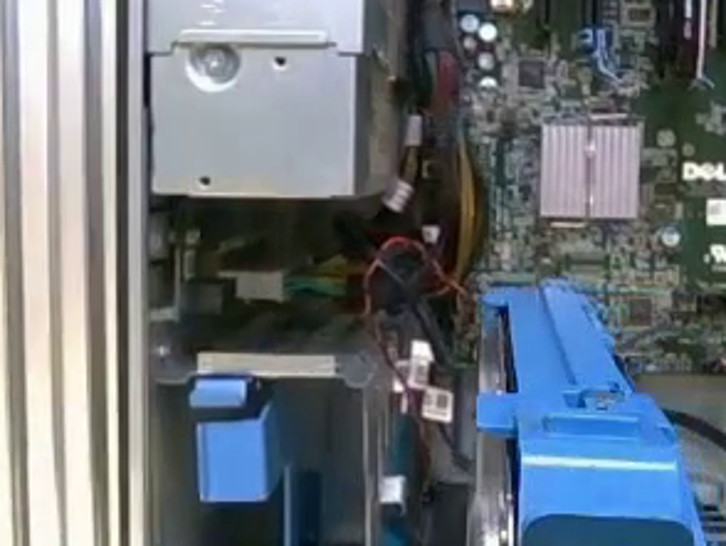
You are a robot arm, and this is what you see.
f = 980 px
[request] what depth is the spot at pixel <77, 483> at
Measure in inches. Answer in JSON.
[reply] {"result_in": 20.0}
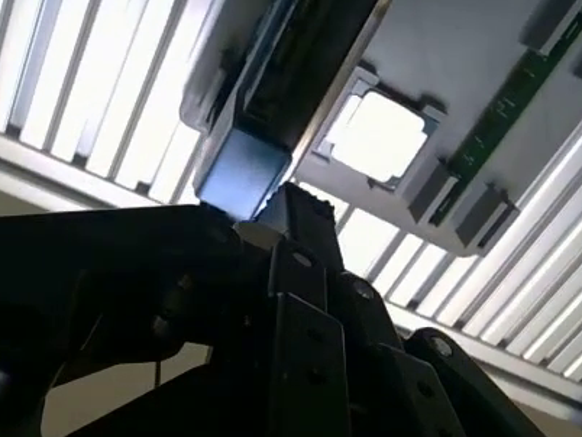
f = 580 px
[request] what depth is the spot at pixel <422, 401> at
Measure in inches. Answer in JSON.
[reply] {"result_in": 3.6}
